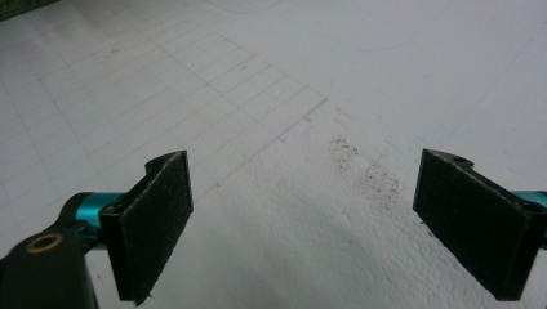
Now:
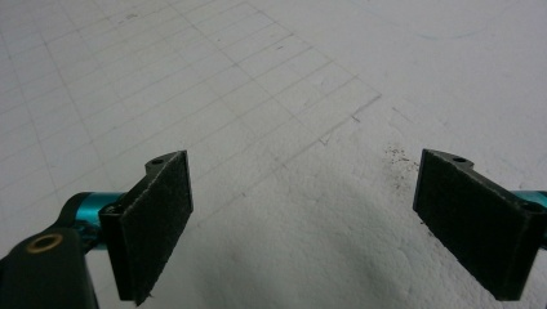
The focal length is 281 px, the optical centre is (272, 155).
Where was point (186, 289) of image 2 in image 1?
[175, 260]
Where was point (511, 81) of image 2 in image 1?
[428, 80]
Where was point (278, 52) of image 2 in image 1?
[242, 71]
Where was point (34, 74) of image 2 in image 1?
[32, 105]
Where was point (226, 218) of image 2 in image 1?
[205, 204]
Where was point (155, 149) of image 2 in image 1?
[144, 158]
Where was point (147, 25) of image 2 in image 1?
[130, 57]
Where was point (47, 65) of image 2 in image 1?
[43, 97]
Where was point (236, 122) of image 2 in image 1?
[210, 130]
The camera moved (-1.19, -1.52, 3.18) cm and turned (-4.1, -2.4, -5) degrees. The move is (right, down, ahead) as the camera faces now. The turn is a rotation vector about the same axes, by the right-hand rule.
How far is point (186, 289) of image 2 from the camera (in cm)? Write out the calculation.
Match in image 1: (175, 260)
Lens distortion: small
With the camera's turn undone = (175, 260) rotated by (4.1, 2.4, 5) degrees = (182, 228)
Disparity in y = 228 − 289 = -61 px
Pixels from centre = 228 − 155 = 73 px
Depth = (focal length × move down − pixels from centre × move ahead) / disparity = (281 × (-1.52) − 73 × 3.18) / (-61) = (-427.12 − 232.14) / (-61) = -659.26 / (-61) = 10.8 cm
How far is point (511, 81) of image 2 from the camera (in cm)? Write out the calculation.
Match in image 1: (428, 80)
Lens distortion: small
With the camera's turn undone = (428, 80) rotated by (4.1, 2.4, 5) degrees = (454, 71)
Disparity in x = 454 − 511 = -57 px
Pixels from centre = 454 − 272 = 182 px
Depth = (focal length × move right − pixels from centre × move ahead) / disparity = (281 × (-1.19) − 182 × 3.18) / (-57) = (-334.39 − 578.76) / (-57) = -913.15 / (-57) = 16.0 cm
